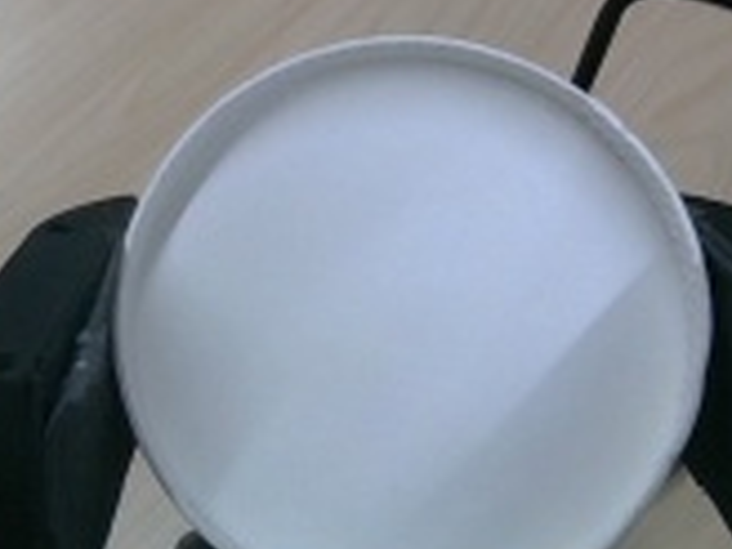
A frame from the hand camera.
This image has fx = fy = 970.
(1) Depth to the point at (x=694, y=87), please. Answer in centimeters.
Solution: 39.3
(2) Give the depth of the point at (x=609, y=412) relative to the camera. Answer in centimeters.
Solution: 8.6
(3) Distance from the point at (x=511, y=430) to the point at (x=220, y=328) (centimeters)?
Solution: 2.7
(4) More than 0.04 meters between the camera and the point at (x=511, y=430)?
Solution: Yes.
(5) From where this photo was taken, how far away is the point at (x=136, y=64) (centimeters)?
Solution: 38.3
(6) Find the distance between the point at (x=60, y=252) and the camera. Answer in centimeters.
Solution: 8.8
